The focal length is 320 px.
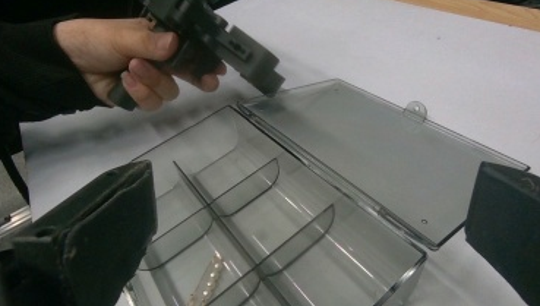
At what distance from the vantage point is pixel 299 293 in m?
0.186

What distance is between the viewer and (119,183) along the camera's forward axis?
0.073 meters

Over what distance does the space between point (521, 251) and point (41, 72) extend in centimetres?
33.7

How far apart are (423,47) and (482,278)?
0.261m

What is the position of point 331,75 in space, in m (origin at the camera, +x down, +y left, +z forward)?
(-0.084, -0.067, 0.343)

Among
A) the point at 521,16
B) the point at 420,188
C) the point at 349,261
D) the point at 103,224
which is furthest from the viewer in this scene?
the point at 521,16

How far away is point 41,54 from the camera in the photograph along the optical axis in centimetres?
27.1

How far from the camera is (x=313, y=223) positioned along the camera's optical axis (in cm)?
19.1

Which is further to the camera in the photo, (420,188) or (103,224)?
(420,188)

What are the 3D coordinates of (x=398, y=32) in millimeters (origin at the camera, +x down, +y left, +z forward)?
(-145, -155, 379)

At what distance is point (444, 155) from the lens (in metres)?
0.238

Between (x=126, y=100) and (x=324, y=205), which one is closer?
(x=324, y=205)

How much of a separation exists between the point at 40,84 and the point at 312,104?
24.3 centimetres

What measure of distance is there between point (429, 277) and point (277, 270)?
0.088 meters

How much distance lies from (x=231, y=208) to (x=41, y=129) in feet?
0.950

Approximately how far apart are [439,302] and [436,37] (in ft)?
0.990

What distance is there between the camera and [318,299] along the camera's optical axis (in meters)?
0.182

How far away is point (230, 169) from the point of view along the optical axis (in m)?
0.270

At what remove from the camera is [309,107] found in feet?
1.016

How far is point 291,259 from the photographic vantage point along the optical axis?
0.652ft

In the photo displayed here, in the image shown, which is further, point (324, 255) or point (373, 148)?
point (373, 148)

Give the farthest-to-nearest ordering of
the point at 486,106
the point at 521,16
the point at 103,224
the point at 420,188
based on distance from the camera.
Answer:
1. the point at 521,16
2. the point at 486,106
3. the point at 420,188
4. the point at 103,224

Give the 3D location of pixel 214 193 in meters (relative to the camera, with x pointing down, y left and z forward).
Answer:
(0.033, 0.044, 0.254)
